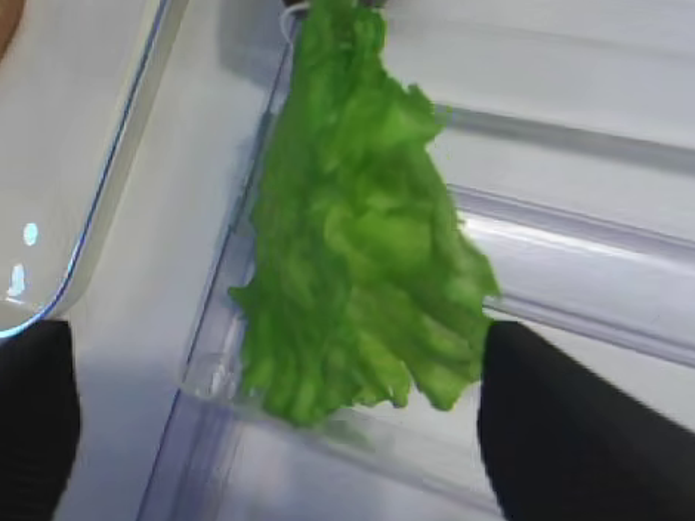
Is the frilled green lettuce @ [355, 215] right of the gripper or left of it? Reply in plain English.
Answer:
To bring the tool in line with the frilled green lettuce @ [355, 215], nudge it right.
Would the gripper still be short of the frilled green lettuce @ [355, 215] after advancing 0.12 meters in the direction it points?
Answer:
No
